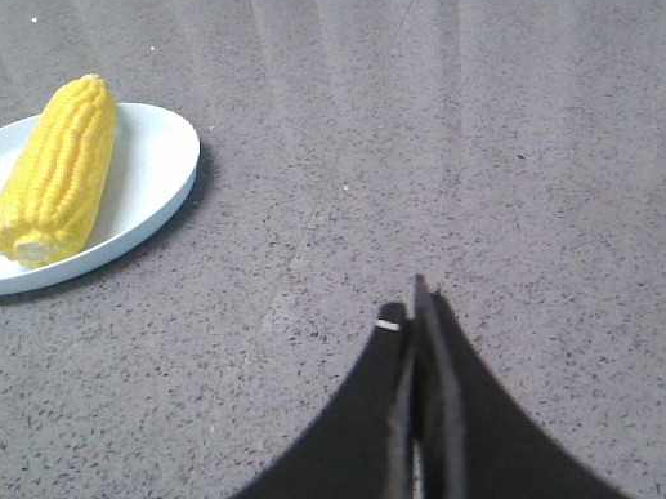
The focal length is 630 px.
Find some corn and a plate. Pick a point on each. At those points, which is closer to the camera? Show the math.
Corn: at (50, 196), depth: about 35.3 cm
Plate: at (150, 179), depth: about 42.5 cm
Depths: 35.3 < 42.5
Answer: corn
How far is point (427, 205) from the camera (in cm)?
38.6
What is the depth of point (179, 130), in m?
0.45
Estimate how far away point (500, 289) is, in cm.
32.7
